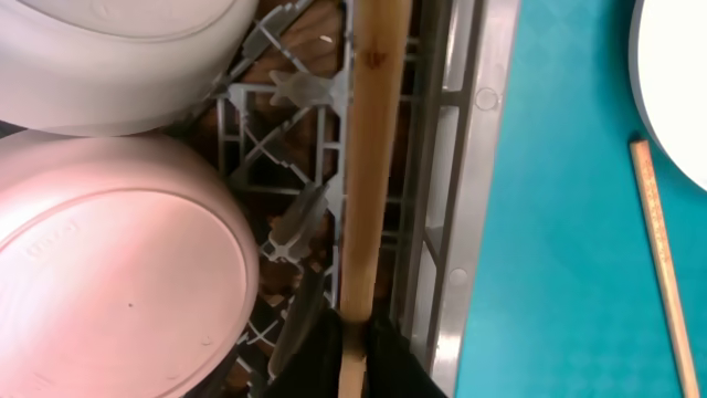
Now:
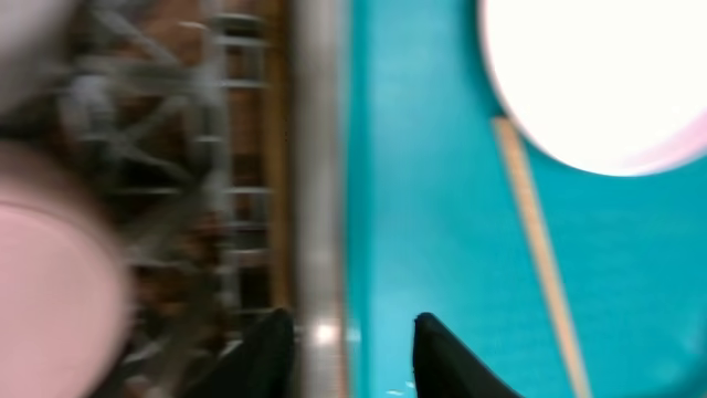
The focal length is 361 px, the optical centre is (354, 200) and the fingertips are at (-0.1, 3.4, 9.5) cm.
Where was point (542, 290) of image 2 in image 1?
[667, 336]
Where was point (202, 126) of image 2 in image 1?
[332, 135]
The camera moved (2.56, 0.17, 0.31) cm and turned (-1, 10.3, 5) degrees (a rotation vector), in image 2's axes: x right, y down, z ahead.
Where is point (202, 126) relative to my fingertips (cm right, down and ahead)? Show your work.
In image 1: (332, 135)
Lens distortion: small
With the camera's turn undone = (332, 135) rotated by (1, -10.3, -5) degrees = (259, 132)
Parallax in x = 259 - 202 = 57 px
Pixels from centre = 259 - 354 = -95 px
Depth = (focal length * move right - pixels from centre * move ahead) / parallax = (361 * 2.56 - (-95) * 0.31) / 57 = (924.16 - (-29.45)) / 57 = 953.61 / 57 = 16.7 cm
Right of the camera = (x - centre x) * depth / focal length = (202 - 354) * 16.7 / 361 = -7.0 cm
Down from the camera = (y - centre y) * depth / focal length = (126 - 200) * 16.7 / 361 = -3.4 cm
Offset = (right, down, depth) - fingertips = (-7.0, -3.4, 16.7) - (-0.1, 3.4, 9.5) = (-6.9, -6.8, 7.2) cm
Between the fingers? no
